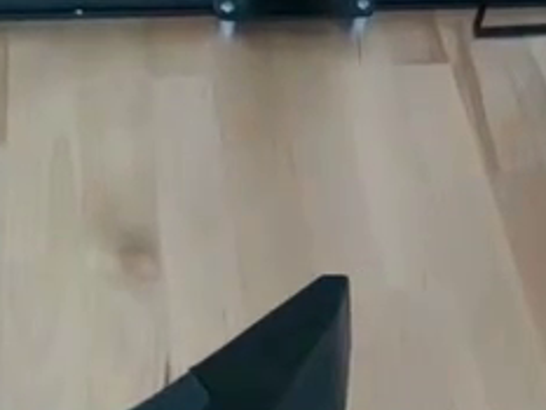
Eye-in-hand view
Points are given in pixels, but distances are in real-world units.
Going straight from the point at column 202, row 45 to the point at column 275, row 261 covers 7 inches.
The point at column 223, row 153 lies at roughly 21 inches from the camera.
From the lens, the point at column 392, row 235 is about 20 inches away.
